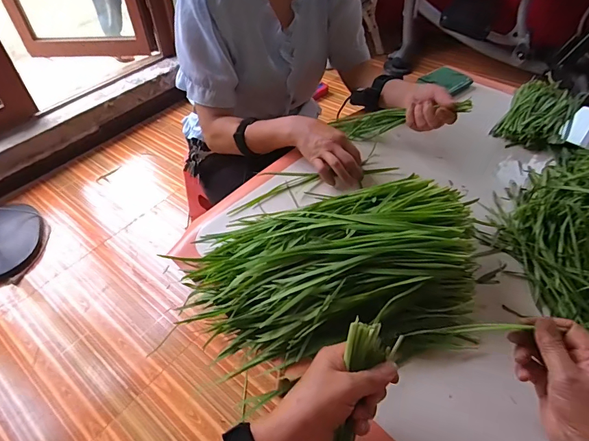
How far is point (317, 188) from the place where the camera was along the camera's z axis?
0.653 meters

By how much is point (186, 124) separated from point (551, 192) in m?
0.783

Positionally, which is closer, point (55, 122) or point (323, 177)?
point (323, 177)

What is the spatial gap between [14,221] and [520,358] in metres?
1.816

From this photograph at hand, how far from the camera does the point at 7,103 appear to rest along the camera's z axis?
1674 mm

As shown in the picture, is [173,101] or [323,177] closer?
[323,177]

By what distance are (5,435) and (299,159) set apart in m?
1.139

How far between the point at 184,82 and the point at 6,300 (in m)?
1.112

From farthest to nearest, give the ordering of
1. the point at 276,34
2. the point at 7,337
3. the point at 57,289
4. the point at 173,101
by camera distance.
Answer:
the point at 173,101
the point at 57,289
the point at 7,337
the point at 276,34

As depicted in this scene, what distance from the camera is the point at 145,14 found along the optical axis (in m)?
2.178

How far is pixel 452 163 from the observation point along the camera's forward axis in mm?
701

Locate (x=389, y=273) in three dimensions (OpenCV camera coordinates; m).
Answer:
(0.111, 0.063, 0.465)

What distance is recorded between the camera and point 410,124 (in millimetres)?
665

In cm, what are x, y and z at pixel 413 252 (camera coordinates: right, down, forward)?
(14.0, 3.8, 46.7)

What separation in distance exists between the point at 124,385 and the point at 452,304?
3.415 feet

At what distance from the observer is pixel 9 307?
1.299 meters

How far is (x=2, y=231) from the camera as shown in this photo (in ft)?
4.862

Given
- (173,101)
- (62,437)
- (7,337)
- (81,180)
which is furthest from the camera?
(173,101)

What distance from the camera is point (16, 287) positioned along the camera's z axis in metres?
1.349

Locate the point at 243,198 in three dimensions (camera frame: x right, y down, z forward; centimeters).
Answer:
(-8.7, -3.7, 64.1)

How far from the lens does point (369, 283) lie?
461 millimetres

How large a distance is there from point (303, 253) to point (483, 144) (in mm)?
451

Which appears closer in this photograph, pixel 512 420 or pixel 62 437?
pixel 512 420
